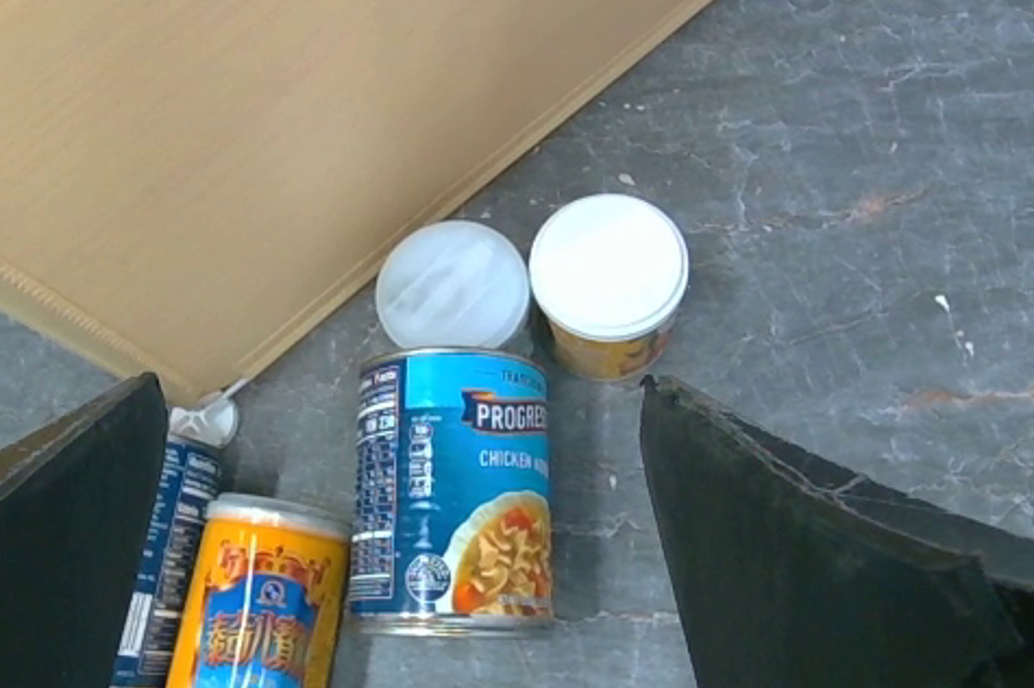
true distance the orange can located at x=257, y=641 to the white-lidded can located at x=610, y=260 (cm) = 21
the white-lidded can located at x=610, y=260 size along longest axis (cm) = 9
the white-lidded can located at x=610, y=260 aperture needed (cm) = 6
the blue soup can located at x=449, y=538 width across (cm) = 8
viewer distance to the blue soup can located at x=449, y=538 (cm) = 32
